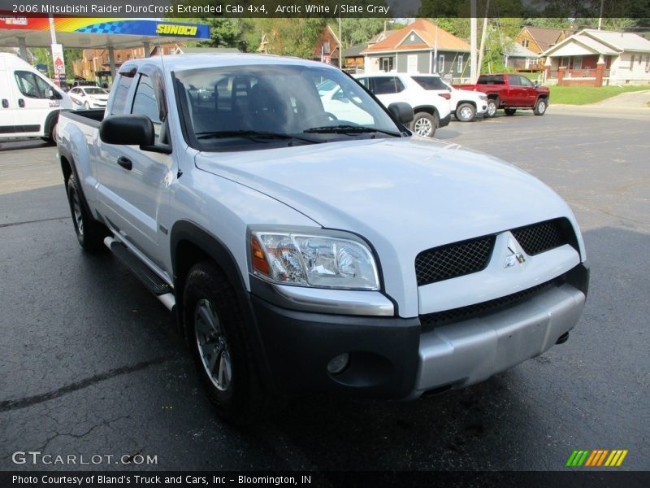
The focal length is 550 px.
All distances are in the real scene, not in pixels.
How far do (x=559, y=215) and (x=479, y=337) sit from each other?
873mm

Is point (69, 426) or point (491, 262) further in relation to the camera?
point (69, 426)

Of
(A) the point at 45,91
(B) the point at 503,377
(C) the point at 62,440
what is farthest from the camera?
(A) the point at 45,91

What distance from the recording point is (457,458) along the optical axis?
260cm

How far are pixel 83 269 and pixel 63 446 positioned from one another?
288 centimetres

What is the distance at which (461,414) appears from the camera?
2961 mm

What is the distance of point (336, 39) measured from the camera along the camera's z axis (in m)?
79.4

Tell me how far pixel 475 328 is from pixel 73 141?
443cm

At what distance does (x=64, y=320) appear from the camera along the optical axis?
4.16 m

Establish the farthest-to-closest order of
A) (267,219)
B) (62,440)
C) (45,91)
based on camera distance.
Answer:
(45,91) > (62,440) > (267,219)

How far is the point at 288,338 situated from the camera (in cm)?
214

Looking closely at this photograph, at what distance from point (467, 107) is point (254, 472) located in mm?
20429

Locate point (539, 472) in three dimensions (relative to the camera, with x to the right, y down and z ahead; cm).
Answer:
(98, 105, 251)

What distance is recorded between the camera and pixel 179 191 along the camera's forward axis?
9.68 ft

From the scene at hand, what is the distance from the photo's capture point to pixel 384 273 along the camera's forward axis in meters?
2.15

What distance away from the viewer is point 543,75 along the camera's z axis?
58469 mm

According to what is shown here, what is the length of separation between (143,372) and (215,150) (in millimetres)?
1451

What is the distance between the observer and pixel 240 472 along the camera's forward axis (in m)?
2.52

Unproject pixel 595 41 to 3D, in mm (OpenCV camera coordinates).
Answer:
(28003, -20950, 56562)

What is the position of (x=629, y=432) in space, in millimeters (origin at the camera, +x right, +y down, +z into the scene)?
(1543, 954, 2775)

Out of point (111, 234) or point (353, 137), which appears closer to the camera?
point (353, 137)

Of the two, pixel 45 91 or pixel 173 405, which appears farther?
pixel 45 91

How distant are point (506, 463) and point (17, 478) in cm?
227
